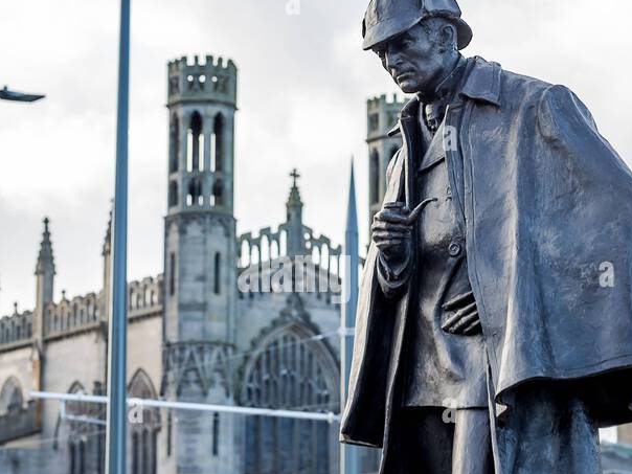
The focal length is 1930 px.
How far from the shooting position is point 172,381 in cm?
6149

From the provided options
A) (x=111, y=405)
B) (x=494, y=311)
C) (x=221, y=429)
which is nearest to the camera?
(x=494, y=311)

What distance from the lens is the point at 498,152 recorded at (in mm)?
5872

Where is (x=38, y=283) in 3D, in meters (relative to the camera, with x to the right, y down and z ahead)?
(-11.06, 1.83, 76.88)

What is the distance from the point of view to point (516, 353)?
5.44 meters

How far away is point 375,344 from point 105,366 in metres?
63.4

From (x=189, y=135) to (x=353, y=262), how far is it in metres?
33.8

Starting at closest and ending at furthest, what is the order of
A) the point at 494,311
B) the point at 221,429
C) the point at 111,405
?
the point at 494,311 < the point at 111,405 < the point at 221,429

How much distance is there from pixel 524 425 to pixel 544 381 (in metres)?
0.15

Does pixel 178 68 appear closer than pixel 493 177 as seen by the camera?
No

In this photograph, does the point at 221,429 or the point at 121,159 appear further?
the point at 221,429

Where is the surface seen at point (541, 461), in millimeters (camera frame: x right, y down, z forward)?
(649, 647, 5547)

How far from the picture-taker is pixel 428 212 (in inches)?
237

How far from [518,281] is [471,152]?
0.57 metres

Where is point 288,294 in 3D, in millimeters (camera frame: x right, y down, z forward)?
(-926, 1920, 64535)

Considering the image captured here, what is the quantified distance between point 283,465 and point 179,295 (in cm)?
659

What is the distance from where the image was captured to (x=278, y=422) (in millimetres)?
63561

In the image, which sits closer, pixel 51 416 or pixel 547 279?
pixel 547 279

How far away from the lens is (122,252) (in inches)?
799

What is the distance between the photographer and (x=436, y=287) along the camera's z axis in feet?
19.5

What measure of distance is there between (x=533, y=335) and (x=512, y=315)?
0.27ft

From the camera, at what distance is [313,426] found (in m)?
63.7

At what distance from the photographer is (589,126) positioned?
583 cm
